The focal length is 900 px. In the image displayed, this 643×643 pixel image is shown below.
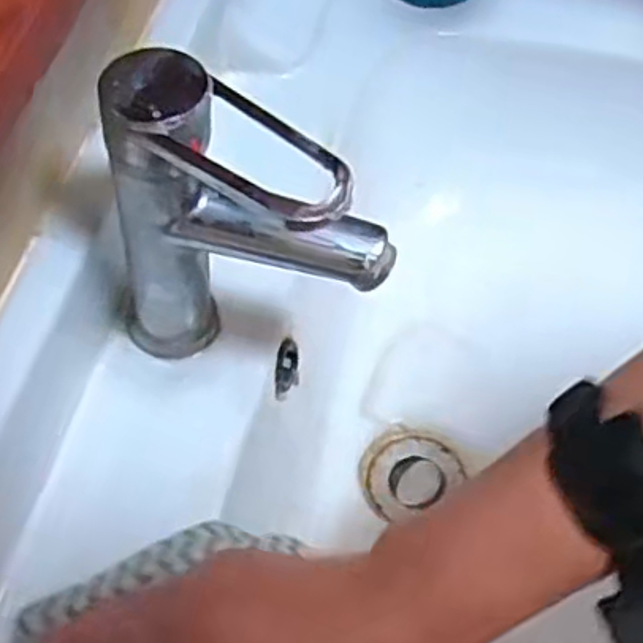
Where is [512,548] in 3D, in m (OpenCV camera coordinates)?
(0.069, 0.082, 0.335)

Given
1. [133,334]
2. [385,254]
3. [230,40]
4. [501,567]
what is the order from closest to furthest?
[501,567], [385,254], [133,334], [230,40]

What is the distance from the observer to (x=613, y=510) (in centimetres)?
33.0

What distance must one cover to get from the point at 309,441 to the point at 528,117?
25.8 centimetres

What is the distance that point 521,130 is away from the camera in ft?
1.984

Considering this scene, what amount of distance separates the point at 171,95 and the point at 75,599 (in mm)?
223

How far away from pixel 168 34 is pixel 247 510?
0.305 metres

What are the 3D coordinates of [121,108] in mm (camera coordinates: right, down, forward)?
(-74, -79, 327)

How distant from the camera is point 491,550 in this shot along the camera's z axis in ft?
1.104

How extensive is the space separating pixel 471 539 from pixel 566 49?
38.7 cm

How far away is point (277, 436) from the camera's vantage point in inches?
23.00

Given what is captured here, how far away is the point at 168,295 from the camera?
42.5cm

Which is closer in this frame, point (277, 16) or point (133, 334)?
point (133, 334)

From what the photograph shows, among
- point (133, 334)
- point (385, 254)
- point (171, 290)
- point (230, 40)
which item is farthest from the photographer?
point (230, 40)

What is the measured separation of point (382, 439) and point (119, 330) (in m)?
0.198

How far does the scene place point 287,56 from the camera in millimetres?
587

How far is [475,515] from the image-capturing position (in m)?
0.341

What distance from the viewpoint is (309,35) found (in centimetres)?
59.7

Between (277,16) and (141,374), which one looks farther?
(277,16)

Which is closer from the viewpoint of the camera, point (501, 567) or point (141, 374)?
point (501, 567)

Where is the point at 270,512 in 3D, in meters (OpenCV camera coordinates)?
(-0.032, 0.118, 0.563)

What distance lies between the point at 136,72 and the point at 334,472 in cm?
32.3

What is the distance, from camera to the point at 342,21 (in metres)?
0.608
